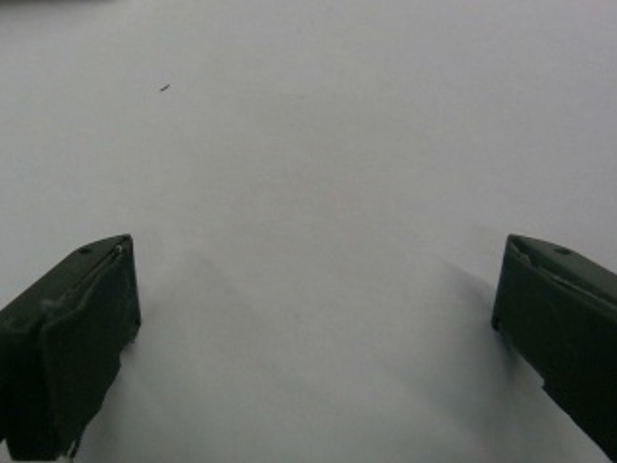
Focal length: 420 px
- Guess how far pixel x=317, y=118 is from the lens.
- 13.1 centimetres.
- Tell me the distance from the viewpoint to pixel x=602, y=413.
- 6.6 centimetres.
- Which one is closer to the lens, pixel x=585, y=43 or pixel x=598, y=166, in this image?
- Pixel x=598, y=166.
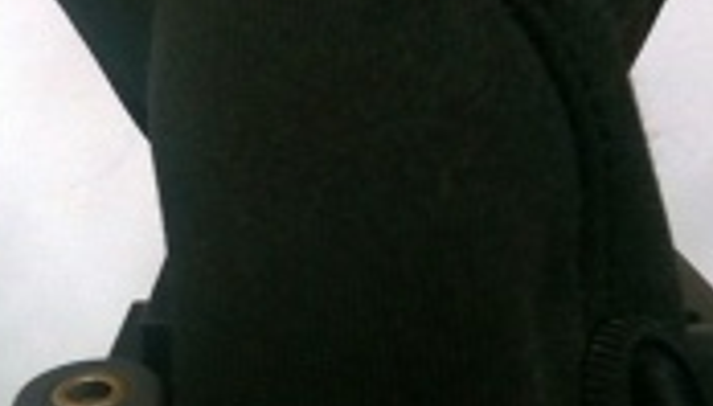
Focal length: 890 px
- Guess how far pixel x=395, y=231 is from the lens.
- 7.5 centimetres.
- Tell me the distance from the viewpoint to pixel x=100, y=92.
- 26.1 centimetres.
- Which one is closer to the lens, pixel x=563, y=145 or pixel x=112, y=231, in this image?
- Pixel x=563, y=145.
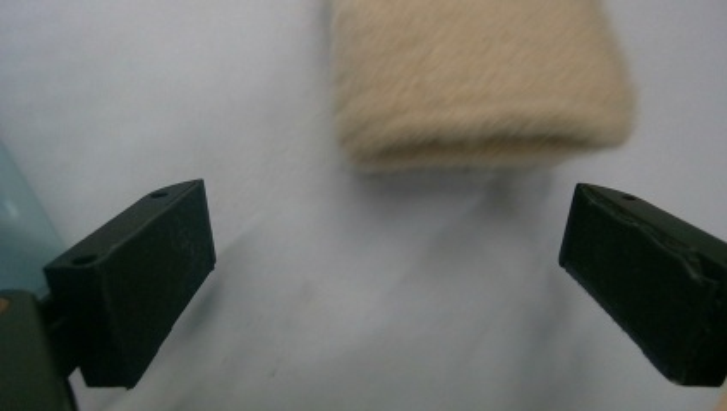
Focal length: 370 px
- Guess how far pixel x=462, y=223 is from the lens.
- 11.7 centimetres.
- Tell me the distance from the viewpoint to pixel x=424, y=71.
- 9.0 centimetres.
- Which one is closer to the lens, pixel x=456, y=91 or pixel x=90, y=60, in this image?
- Pixel x=456, y=91.
